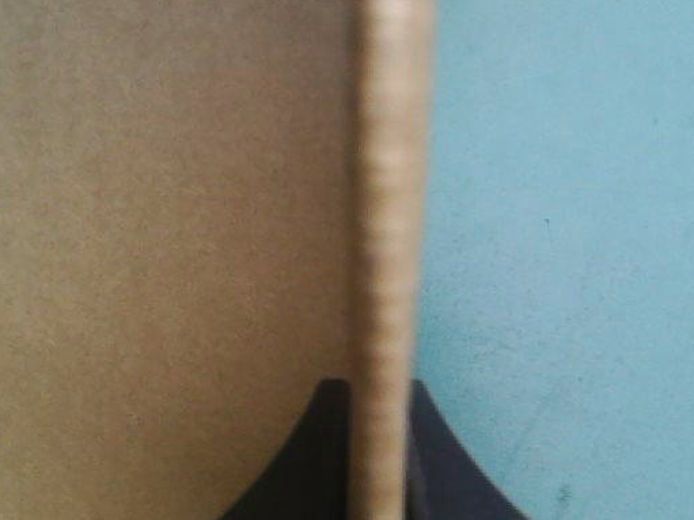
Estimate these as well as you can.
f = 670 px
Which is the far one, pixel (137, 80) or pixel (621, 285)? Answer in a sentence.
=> Pixel (621, 285) is farther.
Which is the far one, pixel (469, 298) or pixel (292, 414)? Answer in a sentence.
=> Pixel (469, 298) is farther.
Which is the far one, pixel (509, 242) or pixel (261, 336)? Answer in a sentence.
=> Pixel (509, 242) is farther.
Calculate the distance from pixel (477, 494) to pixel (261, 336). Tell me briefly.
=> About 11.5 centimeters apart.
